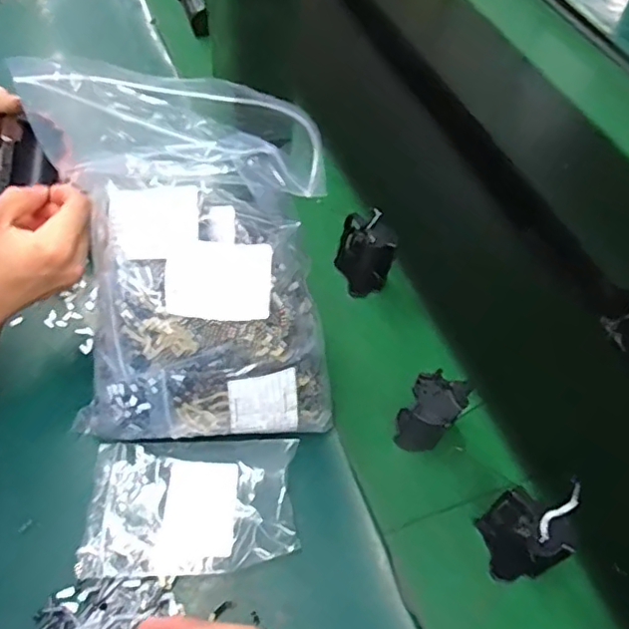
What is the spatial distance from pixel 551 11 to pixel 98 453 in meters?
1.009

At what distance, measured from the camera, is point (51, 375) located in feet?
1.634

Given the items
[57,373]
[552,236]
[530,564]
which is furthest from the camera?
[552,236]

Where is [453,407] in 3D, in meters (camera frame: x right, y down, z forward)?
(0.103, 0.069, 0.448)

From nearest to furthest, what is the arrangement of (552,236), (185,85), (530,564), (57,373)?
(185,85), (530,564), (57,373), (552,236)

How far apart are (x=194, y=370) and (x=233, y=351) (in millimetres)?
29

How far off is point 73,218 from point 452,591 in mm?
376

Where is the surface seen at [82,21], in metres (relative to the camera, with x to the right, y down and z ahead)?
(-0.348, -0.439, 0.901)

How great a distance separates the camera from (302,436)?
0.467 metres

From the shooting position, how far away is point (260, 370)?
1.374 feet

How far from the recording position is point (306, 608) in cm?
40.8

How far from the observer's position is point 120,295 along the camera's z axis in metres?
0.405

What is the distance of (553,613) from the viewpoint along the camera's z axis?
16.78 inches

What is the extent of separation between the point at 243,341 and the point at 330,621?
196mm

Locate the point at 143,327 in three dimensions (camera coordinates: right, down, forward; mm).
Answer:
(-115, 9, 405)

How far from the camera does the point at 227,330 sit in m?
0.398

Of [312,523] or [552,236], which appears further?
[552,236]

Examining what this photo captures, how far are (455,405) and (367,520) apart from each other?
0.107m

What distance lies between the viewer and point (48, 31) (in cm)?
88.1

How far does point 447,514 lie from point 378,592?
82 millimetres

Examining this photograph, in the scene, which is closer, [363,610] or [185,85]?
[185,85]

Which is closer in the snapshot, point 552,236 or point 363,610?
point 363,610

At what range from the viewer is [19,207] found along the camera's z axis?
430 mm
